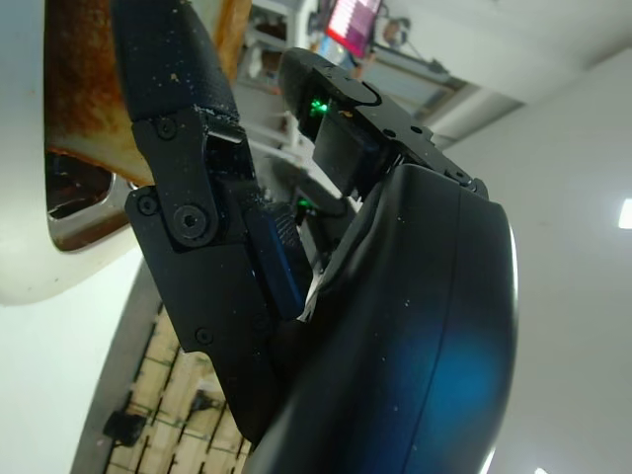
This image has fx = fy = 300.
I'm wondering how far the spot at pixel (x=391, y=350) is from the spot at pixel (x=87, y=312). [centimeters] 48.0 centimeters
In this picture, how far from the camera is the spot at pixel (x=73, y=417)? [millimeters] 480 millimeters
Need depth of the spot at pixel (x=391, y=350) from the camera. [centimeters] 5.8 centimeters
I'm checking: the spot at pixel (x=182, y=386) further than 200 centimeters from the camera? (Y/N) Y
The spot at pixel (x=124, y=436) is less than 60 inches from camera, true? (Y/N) N
